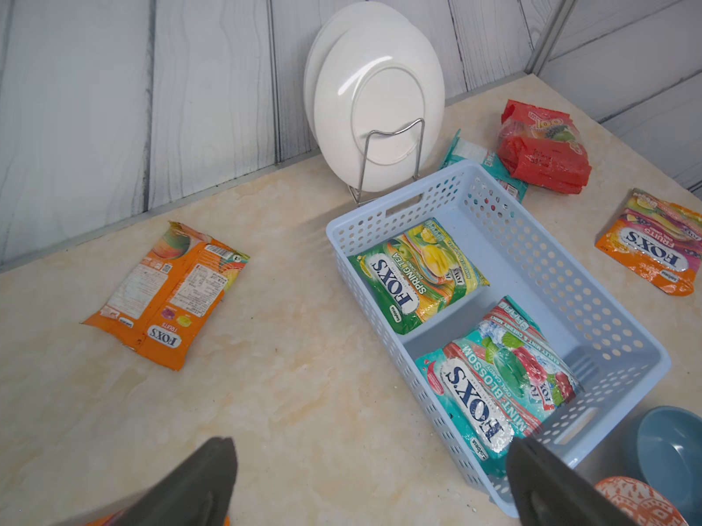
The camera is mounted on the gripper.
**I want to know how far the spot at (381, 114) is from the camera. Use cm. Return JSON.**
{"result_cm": 38.6}

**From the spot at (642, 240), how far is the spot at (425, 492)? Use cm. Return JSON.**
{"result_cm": 48.8}

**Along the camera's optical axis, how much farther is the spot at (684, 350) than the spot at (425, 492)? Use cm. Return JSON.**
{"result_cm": 8.5}

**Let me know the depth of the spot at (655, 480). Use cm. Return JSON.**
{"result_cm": 30.6}

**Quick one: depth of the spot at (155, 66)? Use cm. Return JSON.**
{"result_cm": 37.1}

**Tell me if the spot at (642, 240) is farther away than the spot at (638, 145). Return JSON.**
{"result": false}

